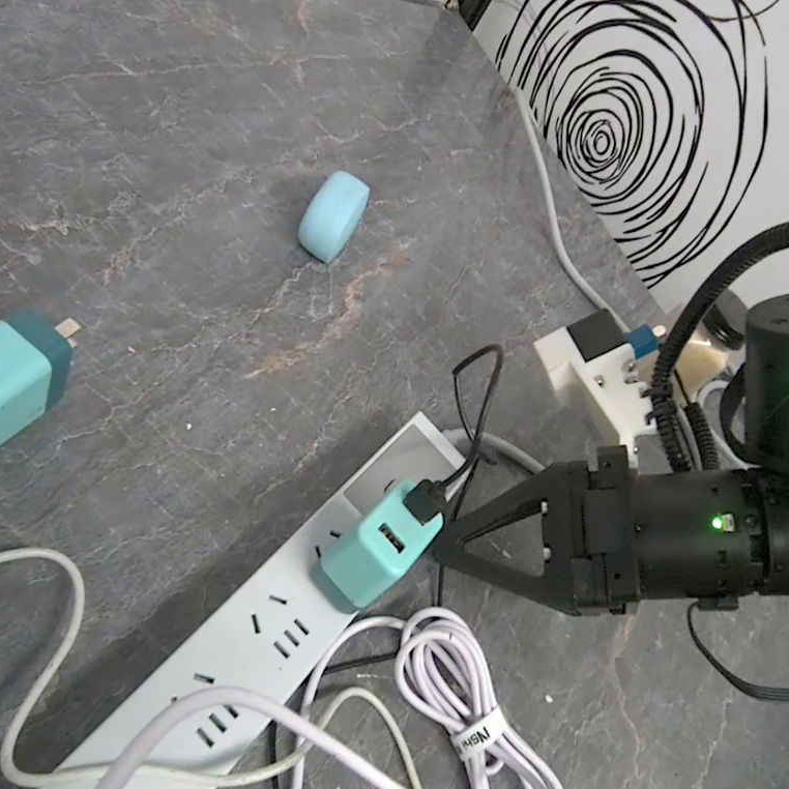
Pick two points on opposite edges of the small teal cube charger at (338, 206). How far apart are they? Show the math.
Real span ~ 5.2 cm
Endpoints: (310, 253), (356, 177)
Span in the image = sqrt((356 - 310)**2 + (253 - 177)**2) = 89 px
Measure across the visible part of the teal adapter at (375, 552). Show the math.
Real span ~ 5.9 cm
Endpoints: (334, 593), (439, 490)
Span in the image = sqrt((439 - 334)**2 + (593 - 490)**2) = 147 px
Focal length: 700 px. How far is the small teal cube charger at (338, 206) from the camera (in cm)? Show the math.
Distance = focal length * real span / span in the image = 700 * 5.2 / 89 = 40.9 cm
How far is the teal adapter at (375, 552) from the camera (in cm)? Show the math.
Distance = focal length * real span / span in the image = 700 * 5.9 / 147 = 28.1 cm
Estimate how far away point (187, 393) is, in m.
0.346
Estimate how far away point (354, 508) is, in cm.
32.7
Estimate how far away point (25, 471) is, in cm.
28.9
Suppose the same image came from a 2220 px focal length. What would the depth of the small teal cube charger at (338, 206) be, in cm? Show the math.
Distance = focal length * real span / span in the image = 2220 * 5.2 / 89 = 129.7 cm
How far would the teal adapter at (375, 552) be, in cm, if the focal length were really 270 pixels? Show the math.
Distance = focal length * real span / span in the image = 270 * 5.9 / 147 = 10.8 cm
